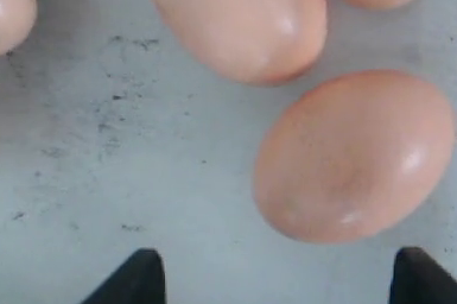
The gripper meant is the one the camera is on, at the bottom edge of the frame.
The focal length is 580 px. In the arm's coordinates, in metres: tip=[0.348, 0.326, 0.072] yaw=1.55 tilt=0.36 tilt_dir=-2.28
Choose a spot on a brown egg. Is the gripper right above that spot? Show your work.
Brown egg: pixel (359, 152)
Where the gripper would land: (306, 248)
Error right in the image ≈ 0.012 m
Error up in the image ≈ 0.025 m
Image right, in the arm's axes = (cos(yaw), sin(yaw)) = (cos(1.55), sin(1.55)) = (0.021, 1.000)
Image up, in the arm's axes = (-sin(yaw), cos(yaw)) = (-1.000, 0.021)
Move = error right × image right + error up × image up = 0.012 × (0.021, 1.000) + 0.025 × (-1.000, 0.021) = (-0.025, 0.013) m
Target = tip + move = (0.348, 0.326) + (-0.025, 0.013) = (0.323, 0.339) m
Length of the move = √((-0.025)² + 0.013²) = 0.028 m
Lined up (within 0.02 m)? 0.028 ≥ 0.02, so no
